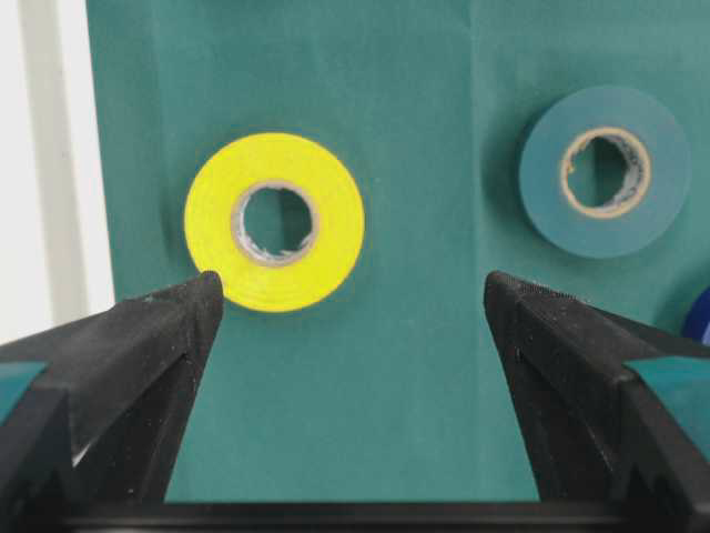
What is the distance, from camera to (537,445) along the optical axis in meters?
0.134

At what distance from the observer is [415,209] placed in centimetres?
31.2

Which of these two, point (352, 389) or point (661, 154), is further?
point (352, 389)

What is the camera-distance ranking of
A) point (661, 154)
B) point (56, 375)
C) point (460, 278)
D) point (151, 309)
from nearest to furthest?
point (56, 375) → point (151, 309) → point (661, 154) → point (460, 278)

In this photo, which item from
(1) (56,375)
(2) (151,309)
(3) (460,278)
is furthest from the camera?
(3) (460,278)

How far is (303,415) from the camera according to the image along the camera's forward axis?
32.6 centimetres

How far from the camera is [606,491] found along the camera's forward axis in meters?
0.121

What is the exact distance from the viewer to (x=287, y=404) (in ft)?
1.067

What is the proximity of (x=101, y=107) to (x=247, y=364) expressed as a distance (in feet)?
0.429

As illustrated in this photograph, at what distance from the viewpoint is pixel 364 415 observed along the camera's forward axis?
1.069 ft

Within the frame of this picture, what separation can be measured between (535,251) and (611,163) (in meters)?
0.050

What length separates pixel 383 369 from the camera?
1.059 ft

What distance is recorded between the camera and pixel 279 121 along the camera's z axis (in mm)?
307

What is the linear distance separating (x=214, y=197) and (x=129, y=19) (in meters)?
0.086

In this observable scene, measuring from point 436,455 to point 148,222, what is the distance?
170 millimetres

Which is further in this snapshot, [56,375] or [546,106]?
[546,106]

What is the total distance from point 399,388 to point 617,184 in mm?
132

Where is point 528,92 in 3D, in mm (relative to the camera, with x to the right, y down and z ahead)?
(80, -72, 304)

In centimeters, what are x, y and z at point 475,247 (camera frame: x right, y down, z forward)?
(5.8, -0.6, 31.4)

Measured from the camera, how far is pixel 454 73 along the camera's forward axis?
303 millimetres

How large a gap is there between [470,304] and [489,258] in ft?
0.074

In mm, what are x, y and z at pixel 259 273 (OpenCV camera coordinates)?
(-36, 6, 297)
